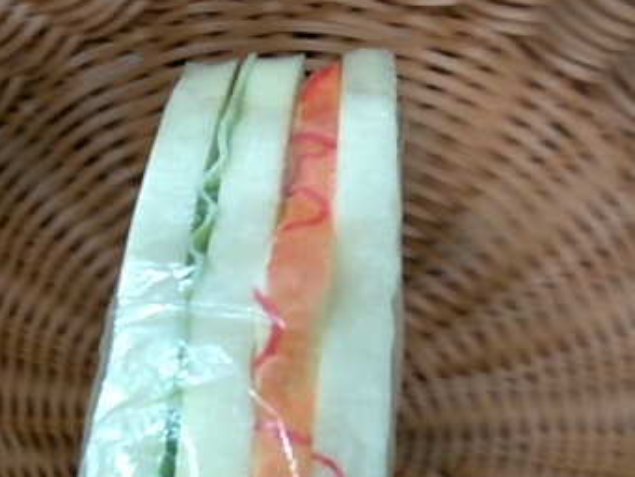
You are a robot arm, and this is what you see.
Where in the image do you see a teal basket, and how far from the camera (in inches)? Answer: teal basket not found
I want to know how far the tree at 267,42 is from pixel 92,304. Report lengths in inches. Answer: not in view
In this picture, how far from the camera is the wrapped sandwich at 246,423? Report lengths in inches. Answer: 4.4
